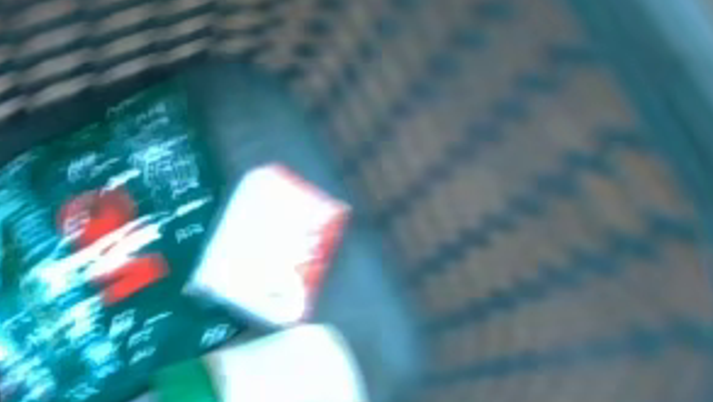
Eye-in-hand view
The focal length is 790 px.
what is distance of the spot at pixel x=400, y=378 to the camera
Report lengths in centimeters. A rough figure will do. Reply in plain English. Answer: 43 centimetres from the camera.
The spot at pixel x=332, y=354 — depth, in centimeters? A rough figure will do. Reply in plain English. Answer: The spot at pixel x=332, y=354 sits about 38 centimetres away.
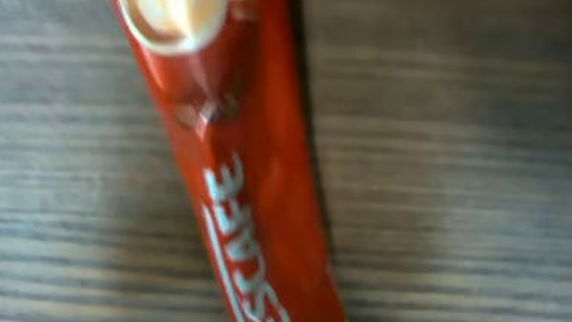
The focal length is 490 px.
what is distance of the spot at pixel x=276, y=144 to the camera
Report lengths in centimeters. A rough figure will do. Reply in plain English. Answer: 9 centimetres from the camera.
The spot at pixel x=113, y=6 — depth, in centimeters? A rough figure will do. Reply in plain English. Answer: The spot at pixel x=113, y=6 sits about 8 centimetres away.
